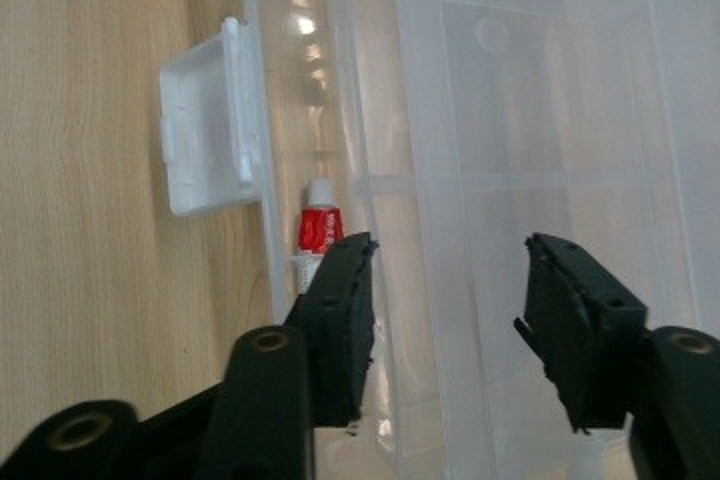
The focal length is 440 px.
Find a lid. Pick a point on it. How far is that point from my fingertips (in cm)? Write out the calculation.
Where the fingertips would meet: pixel (447, 265), depth ≈ 11.2 cm
Lid: pixel (209, 89), depth ≈ 18.1 cm
Forward = object depth - fingertip depth = 18.1 - 11.2 = 6.9 cm
Right of the fingertips ≈ -9.4 cm
Down from the fingertips ≈ -7.0 cm
Distance = sqrt(forward^2 + right^2 + down^2) = sqrt(6.9^2 + (-9.4)^2 + (-7.0)^2) = 13.6 cm
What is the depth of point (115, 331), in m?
0.21
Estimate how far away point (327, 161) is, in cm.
26.9
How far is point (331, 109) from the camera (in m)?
0.27
